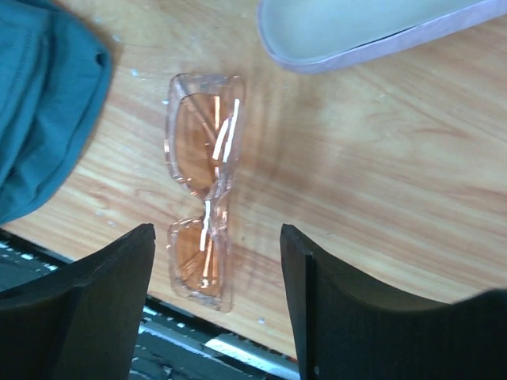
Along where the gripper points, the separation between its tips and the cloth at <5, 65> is 0.089 m.
